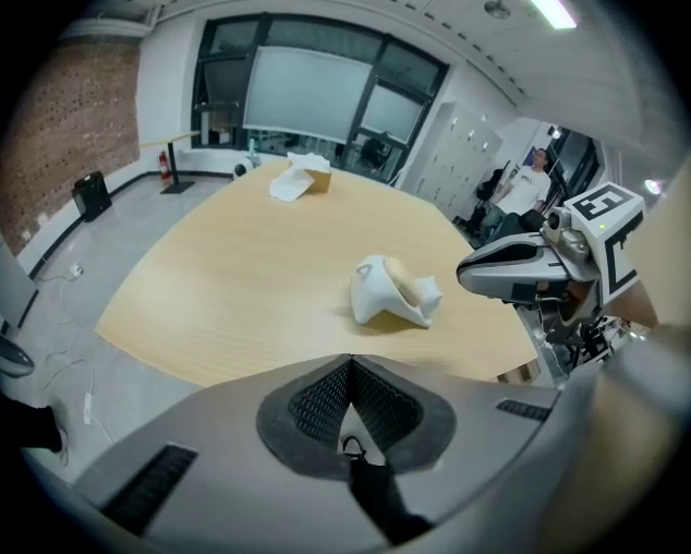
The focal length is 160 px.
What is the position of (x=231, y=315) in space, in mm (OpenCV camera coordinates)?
(-143, 48, 183)

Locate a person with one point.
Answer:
[529, 187]

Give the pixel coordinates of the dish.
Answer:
(374, 296)

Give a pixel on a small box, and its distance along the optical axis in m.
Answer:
(320,183), 0.495 m

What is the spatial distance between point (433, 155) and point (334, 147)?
1497 millimetres

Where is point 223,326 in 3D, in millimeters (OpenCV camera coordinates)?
(-147, 60, 171)

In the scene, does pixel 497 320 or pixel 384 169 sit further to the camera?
pixel 384 169

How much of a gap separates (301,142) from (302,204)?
8.679 ft

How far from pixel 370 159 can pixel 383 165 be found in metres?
0.24

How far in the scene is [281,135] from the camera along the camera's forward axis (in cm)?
203.9

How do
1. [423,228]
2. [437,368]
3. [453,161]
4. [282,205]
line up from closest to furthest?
1. [437,368]
2. [282,205]
3. [423,228]
4. [453,161]

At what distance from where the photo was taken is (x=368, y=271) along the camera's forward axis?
0.702 feet

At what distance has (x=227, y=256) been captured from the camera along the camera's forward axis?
0.24m

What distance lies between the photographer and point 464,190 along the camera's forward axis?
6.509 feet

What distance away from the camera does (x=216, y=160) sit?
6.519 ft

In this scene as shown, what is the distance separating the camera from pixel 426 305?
23.4 centimetres

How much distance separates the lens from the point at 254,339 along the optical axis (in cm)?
17.4

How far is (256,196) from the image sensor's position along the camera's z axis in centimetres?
39.4

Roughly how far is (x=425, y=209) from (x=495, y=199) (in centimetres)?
296.9

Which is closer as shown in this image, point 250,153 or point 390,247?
point 390,247

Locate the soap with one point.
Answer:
[407, 277]
